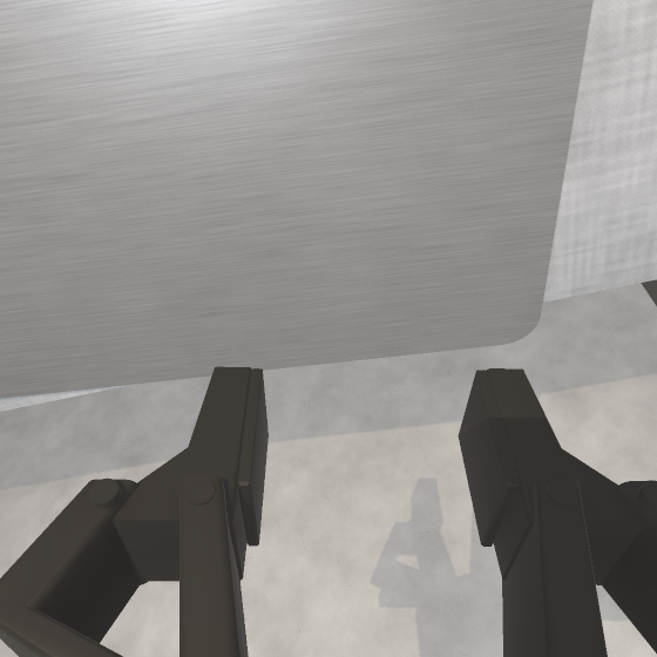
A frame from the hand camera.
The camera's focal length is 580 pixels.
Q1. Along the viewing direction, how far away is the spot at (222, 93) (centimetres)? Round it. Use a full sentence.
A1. The camera sees the spot at (222, 93) at a depth of 18 centimeters.

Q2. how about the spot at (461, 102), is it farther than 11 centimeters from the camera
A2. yes

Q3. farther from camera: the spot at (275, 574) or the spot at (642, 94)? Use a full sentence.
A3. Checking the spot at (275, 574) against the spot at (642, 94), the farther from the camera turns out to be the spot at (275, 574).

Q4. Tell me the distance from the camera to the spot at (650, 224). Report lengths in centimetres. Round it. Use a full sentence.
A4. In camera coordinates, the spot at (650, 224) has a depth of 22 centimeters.

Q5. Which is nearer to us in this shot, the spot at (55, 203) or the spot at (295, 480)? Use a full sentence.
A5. Comparing the spot at (55, 203) and the spot at (295, 480), the smaller distance from the camera belongs to the spot at (55, 203).

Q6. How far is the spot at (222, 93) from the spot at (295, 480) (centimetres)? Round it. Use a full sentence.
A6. The distance of the spot at (222, 93) from the spot at (295, 480) is about 50 centimeters.

